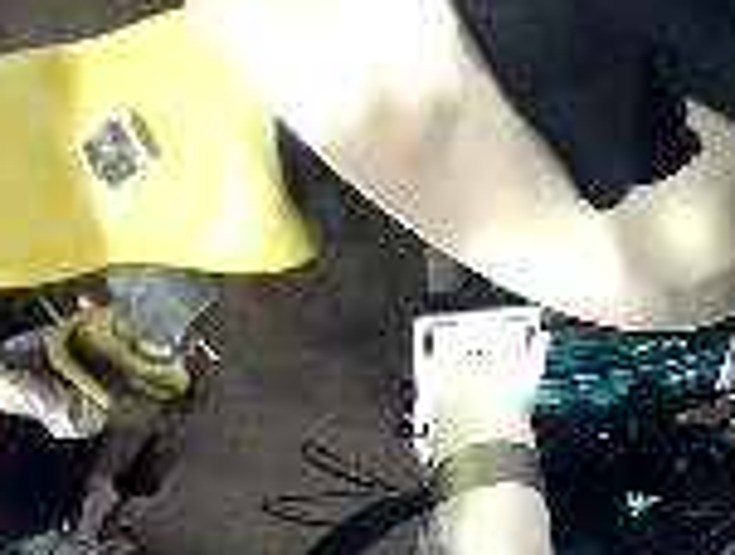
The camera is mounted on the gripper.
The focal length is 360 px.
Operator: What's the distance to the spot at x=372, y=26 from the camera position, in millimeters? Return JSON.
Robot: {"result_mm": 230}
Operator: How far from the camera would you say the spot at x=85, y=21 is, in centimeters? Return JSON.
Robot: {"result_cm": 81.8}
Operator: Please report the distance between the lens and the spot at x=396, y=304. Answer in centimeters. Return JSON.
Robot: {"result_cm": 123.8}
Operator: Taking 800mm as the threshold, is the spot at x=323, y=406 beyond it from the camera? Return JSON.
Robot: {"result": true}
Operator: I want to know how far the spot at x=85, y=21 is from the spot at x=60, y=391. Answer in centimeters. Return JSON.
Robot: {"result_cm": 130.9}
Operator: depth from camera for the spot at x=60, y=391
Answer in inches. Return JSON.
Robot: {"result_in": 31.0}
